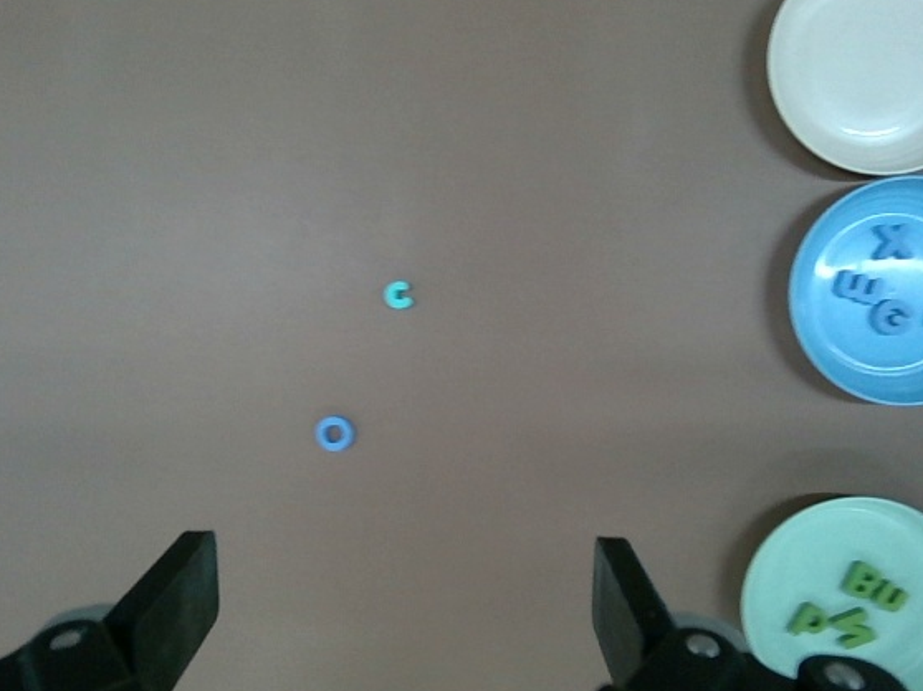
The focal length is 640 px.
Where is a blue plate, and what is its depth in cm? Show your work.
Position in the image: (880, 273)
Opposite edges: (879, 181), (879, 402)
Size in pixels = 402 − 181 = 221 px
Physical size ≈ 19.4 cm
Depth = focal length × physical size / size in pixels = 640 × 19.4 / 221 = 56.2 cm
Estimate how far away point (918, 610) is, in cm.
57.4
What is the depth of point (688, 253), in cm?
58.0
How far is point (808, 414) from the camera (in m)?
0.580
